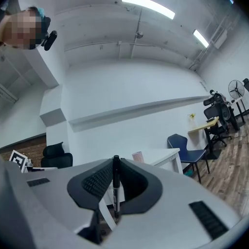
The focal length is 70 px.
Looking at this photo, what's the depth of the spot at pixel (75, 174)?
0.2 feet.
Looking at this photo, what's the depth of the spot at pixel (160, 72)?
5.7 feet.
Looking at this photo, what's the depth of the spot at pixel (166, 115)?
4.8 feet.
Looking at this photo, what's the depth of the spot at pixel (168, 127)?
4.5 feet.
Looking at this photo, what's the depth of the spot at pixel (133, 106)?
4.1 feet.
Looking at this photo, what's the depth of the spot at pixel (136, 112)?
4.4 feet.
